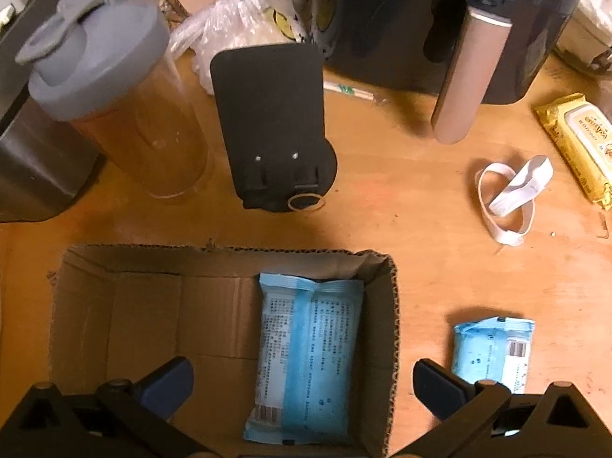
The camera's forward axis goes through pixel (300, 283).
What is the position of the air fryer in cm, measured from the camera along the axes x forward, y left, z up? (16.7, -11.0, 16.3)
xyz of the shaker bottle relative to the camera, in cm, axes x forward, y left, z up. (15.6, 10.2, 9.8)
